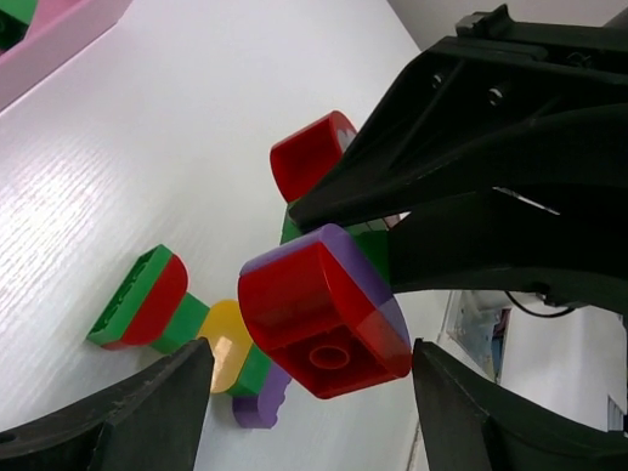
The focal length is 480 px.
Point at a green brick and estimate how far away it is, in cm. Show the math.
Location: (109, 328)
Edge pixels: (99, 343), (163, 246)
Apparent span = sqrt((163 - 99)^2 + (343 - 246)^2) = 116 px
Real span ≈ 6.7 cm
Depth = focal length * real span / apparent span = 480 * 6.7 / 116 = 27.7 cm
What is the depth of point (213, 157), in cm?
36.4
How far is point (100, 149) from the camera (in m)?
0.302
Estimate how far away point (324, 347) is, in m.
0.156
